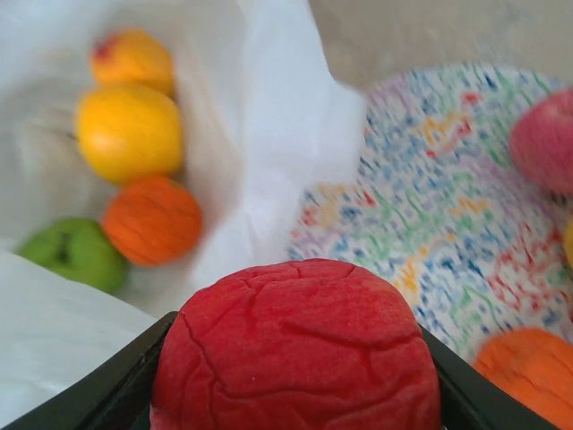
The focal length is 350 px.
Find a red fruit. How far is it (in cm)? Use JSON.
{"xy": [295, 350], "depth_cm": 6.9}
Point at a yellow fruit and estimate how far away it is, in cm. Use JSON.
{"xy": [130, 133], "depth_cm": 24.4}
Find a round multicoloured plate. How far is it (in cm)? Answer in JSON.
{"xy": [430, 206], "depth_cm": 24.4}
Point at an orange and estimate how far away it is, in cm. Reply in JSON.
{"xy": [528, 371], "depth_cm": 16.3}
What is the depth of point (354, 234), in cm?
25.0
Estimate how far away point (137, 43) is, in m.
0.275
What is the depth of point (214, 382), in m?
0.067
